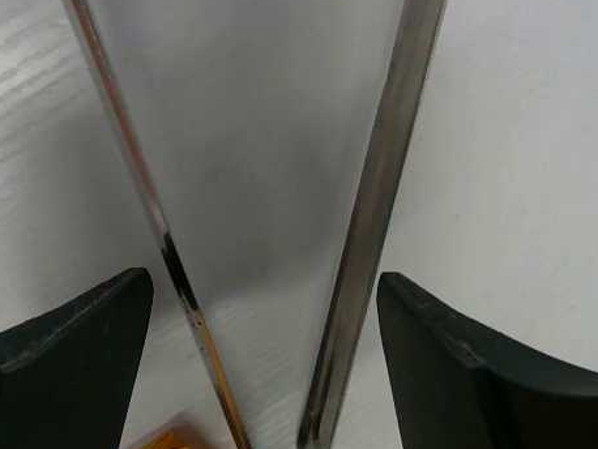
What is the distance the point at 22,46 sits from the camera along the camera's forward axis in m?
0.121

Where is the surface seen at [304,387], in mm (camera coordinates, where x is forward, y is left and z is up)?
(182, -2, -58)

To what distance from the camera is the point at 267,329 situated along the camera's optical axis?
16.9cm

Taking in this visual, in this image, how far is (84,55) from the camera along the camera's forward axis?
0.126 m

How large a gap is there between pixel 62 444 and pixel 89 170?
71 millimetres

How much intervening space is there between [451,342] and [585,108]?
13.4 cm

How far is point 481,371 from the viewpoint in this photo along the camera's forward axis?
0.077 meters

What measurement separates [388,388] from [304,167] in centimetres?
9.5

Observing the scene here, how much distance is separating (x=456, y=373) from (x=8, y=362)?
72 mm

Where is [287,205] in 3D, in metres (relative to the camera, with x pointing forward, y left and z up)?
(0.157, 0.003, 0.006)

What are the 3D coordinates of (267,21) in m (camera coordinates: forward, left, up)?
(0.138, 0.009, 0.055)

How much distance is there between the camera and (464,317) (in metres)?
0.106

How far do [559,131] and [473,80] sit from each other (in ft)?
0.141

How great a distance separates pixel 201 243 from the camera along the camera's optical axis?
0.498 ft

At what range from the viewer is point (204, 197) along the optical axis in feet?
0.485

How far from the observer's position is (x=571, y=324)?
0.218m

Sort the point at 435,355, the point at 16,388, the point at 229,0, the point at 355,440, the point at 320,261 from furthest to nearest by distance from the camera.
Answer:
the point at 355,440
the point at 320,261
the point at 229,0
the point at 435,355
the point at 16,388

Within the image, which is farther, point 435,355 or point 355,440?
point 355,440

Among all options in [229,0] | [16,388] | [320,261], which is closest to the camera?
[16,388]

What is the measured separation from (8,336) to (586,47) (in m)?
0.192

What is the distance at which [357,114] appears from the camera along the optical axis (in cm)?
15.5

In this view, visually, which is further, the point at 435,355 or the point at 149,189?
the point at 149,189

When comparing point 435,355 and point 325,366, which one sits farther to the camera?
point 325,366
